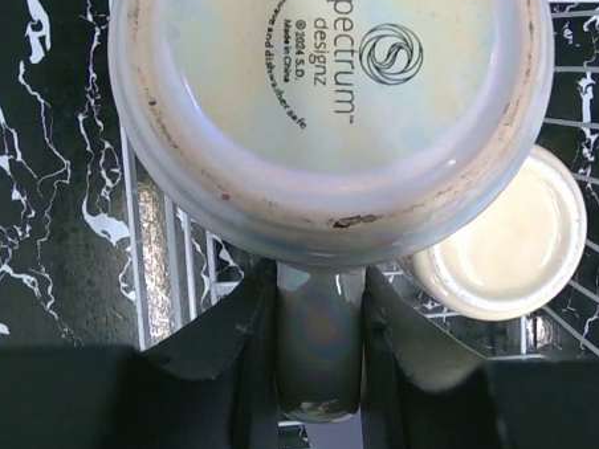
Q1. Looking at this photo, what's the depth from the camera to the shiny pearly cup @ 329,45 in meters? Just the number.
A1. 0.093

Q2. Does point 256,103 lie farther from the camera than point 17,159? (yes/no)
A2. no

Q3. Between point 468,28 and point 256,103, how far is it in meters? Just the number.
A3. 0.042

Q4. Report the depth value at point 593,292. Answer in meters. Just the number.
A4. 0.346

